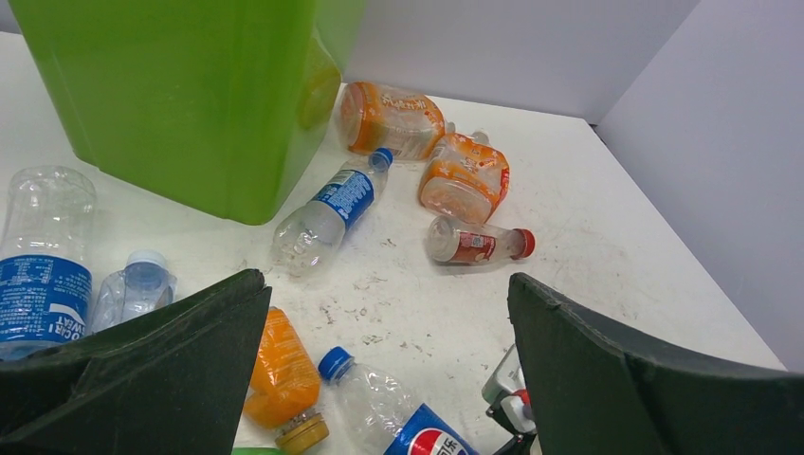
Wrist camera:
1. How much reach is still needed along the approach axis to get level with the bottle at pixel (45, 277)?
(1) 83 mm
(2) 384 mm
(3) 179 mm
1
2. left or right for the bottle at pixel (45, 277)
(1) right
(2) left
2
